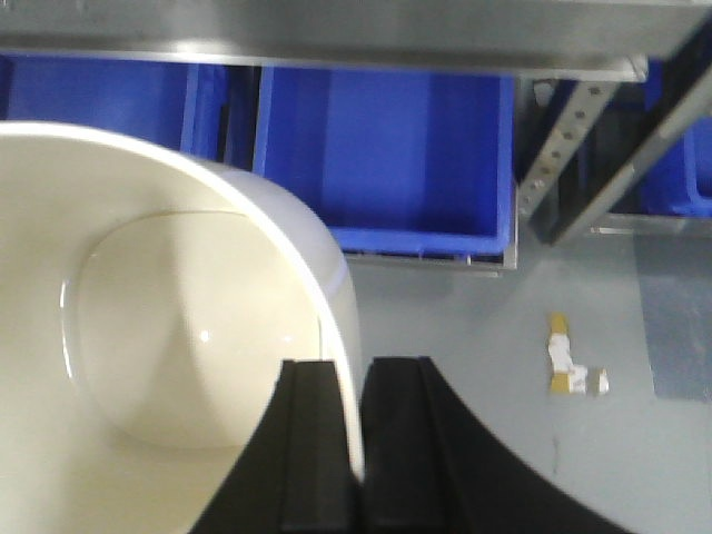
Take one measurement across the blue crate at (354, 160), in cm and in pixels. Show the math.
Real size ≈ 39.1 cm
Edge pixels: (255, 158), (511, 165)
Size in the image = √((511 − 255)² + (165 − 158)²) = 256 px
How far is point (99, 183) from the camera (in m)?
0.14
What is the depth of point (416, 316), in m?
1.10
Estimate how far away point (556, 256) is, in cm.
111.6
